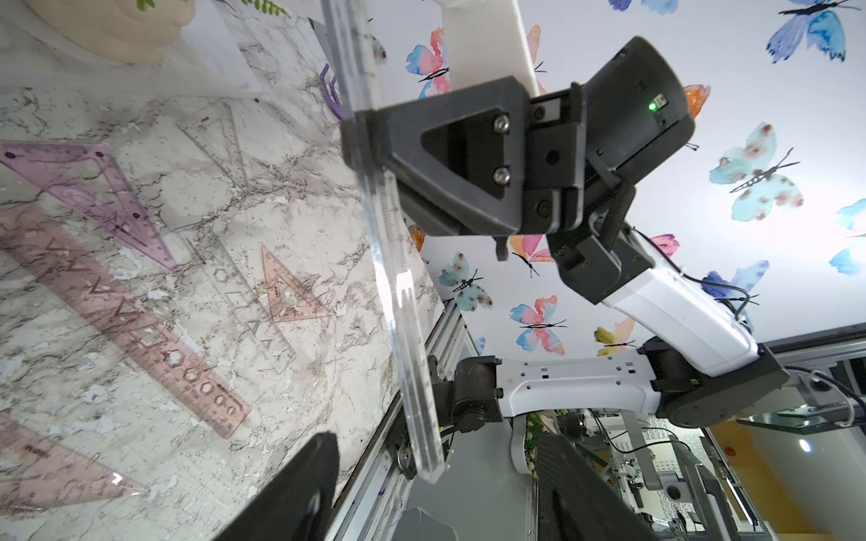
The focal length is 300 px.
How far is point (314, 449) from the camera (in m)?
0.084
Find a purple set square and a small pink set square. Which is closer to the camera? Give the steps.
Purple set square: pixel (93, 186), depth ~ 23.6 cm
Small pink set square: pixel (286, 295), depth ~ 35.5 cm
Compare the depths: 23.6 < 35.5
Closer to the camera: purple set square
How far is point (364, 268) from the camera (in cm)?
49.8
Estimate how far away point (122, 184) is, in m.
0.252
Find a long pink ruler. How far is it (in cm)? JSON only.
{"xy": [127, 323], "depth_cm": 22.9}
